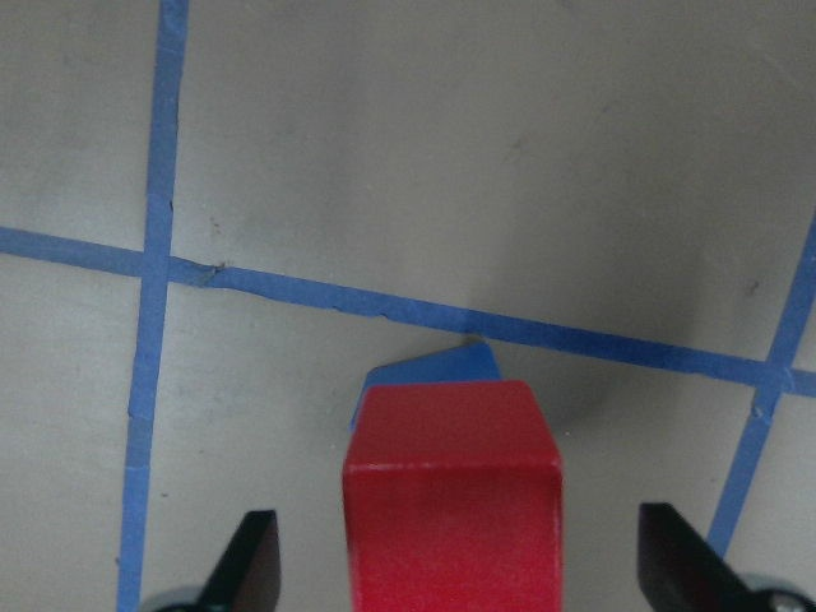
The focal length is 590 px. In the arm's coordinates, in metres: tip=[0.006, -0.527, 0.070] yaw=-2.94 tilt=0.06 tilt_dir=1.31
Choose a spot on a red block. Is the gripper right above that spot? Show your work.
Red block: pixel (451, 471)
Going straight down, the gripper lands at: (454, 519)
Gap right in the picture ≈ -0.002 m
Gap up in the picture ≈ 0.027 m
Picture right, in the arm's axes = (cos(yaw), sin(yaw)) = (cos(-2.94), sin(-2.94)) = (-0.980, -0.200)
Picture up, in the arm's axes = (-sin(yaw), cos(yaw)) = (0.200, -0.980)
Move = gap right × picture right + gap up × picture up = -0.002 × (-0.980, -0.200) + 0.027 × (0.200, -0.980) = (0.007, -0.026) m
Goal = tip + move = (0.006, -0.527) + (0.007, -0.026) = (0.013, -0.553) m
Length of the move = √(0.007² + (-0.026)²) = 0.027 m
Lined up (within 0.02 m)? 0.027 ≥ 0.02, so no
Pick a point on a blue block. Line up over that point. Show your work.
Blue block: pixel (472, 362)
Going straight down, the gripper lands at: (454, 519)
Gap right in the picture ≈ 0.009 m
Gap up in the picture ≈ 0.030 m
Picture right, in the arm's axes = (cos(yaw), sin(yaw)) = (cos(-2.94), sin(-2.94)) = (-0.980, -0.200)
Picture up, in the arm's axes = (-sin(yaw), cos(yaw)) = (0.200, -0.980)
Move = gap right × picture right + gap up × picture up = 0.009 × (-0.980, -0.200) + 0.030 × (0.200, -0.980) = (-0.003, -0.031) m
Goal = tip + move = (0.006, -0.527) + (-0.003, -0.031) = (0.003, -0.558) m
Length of the move = √((-0.003)² + (-0.031)²) = 0.031 m
Lined up before the move (within 0.02 m)? 0.031 ≥ 0.02, so no
